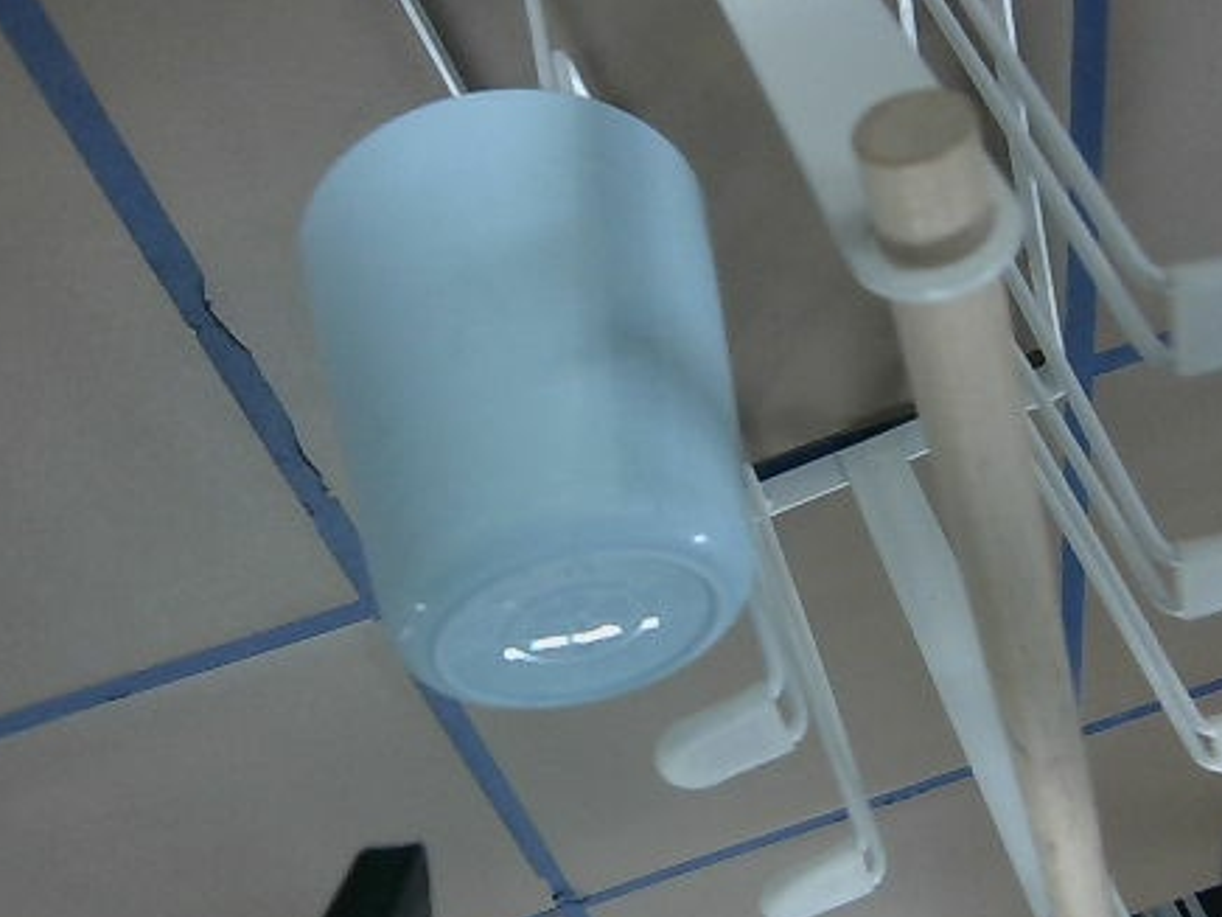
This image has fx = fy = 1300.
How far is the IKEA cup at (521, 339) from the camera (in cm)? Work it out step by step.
Real size ≈ 9.6 cm
Edge pixels: (477, 93), (587, 700)
Apparent size = √((587 - 477)² + (700 - 93)²) = 617 px
Distance from the camera = focal length · real size / apparent size = 1300 · 9.6 / 617 = 20.2 cm
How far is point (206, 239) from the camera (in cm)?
31.6
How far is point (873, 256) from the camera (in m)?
0.146
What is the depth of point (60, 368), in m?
0.330
